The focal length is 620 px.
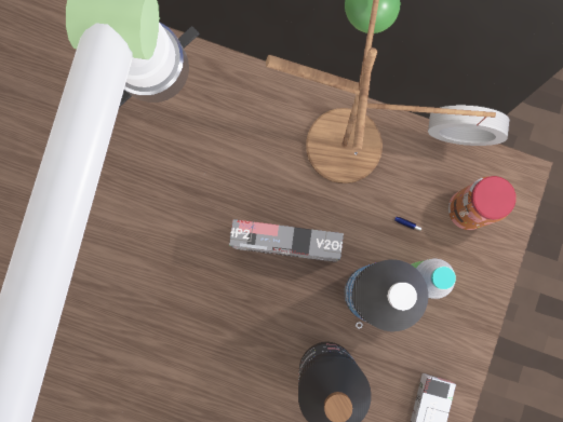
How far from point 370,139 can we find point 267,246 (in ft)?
0.831

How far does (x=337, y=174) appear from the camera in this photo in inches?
38.93

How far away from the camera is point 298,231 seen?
896 mm

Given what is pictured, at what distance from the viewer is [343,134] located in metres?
0.996

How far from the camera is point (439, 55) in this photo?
1.309 m

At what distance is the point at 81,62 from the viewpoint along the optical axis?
0.492 metres

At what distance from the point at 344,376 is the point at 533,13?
704 millimetres

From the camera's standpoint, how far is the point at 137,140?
1020mm

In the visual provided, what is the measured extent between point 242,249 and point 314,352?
0.214m

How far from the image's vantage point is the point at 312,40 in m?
1.485

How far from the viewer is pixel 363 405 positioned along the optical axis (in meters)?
0.714

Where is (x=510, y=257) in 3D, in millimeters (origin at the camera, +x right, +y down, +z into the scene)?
(371, 75, 977)

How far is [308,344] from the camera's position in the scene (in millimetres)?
971

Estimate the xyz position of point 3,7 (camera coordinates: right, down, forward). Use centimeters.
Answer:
(-45.2, -33.3, 105.5)

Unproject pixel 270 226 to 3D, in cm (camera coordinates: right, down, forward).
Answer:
(-1.5, 2.2, 89.9)
